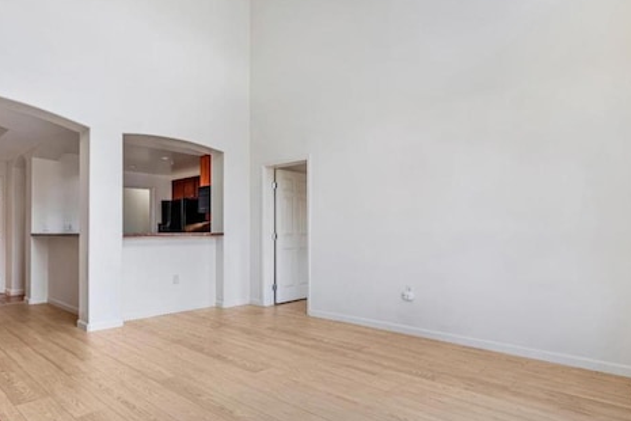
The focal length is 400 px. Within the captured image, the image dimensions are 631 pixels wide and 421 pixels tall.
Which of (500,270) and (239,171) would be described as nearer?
(500,270)

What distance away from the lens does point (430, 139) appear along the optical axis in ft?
12.8

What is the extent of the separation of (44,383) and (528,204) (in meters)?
3.86

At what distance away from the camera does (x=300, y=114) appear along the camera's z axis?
506 cm

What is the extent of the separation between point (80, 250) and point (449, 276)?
3865mm

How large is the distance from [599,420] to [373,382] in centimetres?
131

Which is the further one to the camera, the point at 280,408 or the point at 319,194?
the point at 319,194

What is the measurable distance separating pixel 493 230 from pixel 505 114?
99 centimetres

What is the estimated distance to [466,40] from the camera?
368cm

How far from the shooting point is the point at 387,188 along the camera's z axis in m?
4.21

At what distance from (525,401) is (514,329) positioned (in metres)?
1.01

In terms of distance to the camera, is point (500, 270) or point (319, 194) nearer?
point (500, 270)

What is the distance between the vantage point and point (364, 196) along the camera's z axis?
14.5 feet

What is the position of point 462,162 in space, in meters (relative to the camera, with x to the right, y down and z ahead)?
(1.34, -0.44, 3.67)

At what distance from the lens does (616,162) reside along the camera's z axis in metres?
2.90

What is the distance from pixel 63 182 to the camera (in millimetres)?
6598

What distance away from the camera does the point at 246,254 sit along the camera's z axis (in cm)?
566

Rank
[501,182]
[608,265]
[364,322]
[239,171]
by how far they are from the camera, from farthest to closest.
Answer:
[239,171] → [364,322] → [501,182] → [608,265]

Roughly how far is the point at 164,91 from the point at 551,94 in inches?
161

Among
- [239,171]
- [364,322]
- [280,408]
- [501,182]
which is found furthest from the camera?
[239,171]

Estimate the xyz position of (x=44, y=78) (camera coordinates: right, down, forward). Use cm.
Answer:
(-260, -126, 394)

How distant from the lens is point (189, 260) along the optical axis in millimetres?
5294

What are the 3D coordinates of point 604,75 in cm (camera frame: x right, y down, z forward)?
(214, -100, 298)
